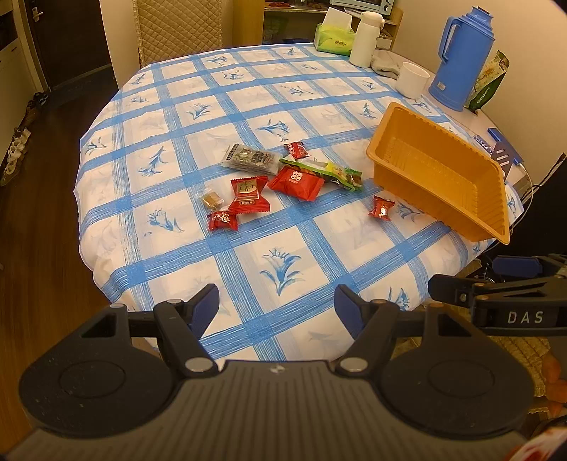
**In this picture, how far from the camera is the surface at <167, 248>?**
It's 31.2 centimeters away.

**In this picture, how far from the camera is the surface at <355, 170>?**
It's 41.4 centimeters away.

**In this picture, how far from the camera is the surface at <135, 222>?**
It's 32.7 centimeters away.

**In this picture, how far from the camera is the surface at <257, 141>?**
It's 43.0 centimeters away.

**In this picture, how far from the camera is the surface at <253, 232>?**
It's 33.6 centimeters away.

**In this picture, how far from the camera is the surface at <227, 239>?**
It's 32.8 centimeters away.

